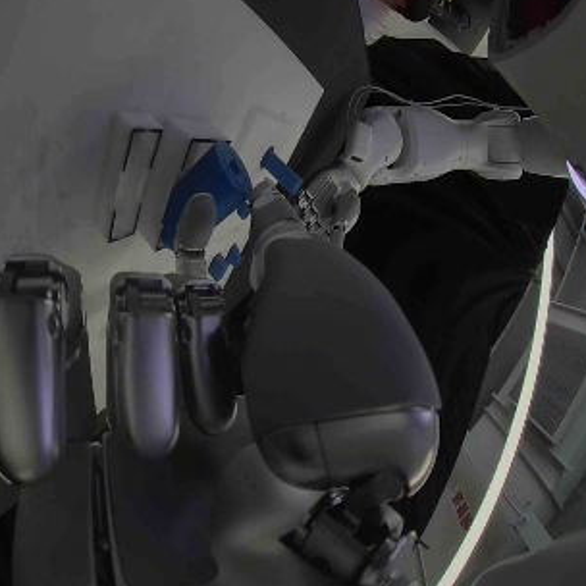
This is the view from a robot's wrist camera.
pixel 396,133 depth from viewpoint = 40.9 centimeters
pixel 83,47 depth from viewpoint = 5.3 centimeters
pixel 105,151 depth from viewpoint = 8.9 centimeters
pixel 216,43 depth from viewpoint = 10.8 centimeters
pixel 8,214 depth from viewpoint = 5.8 centimeters
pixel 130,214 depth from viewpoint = 11.6 centimeters
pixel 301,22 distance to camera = 16.5 centimeters
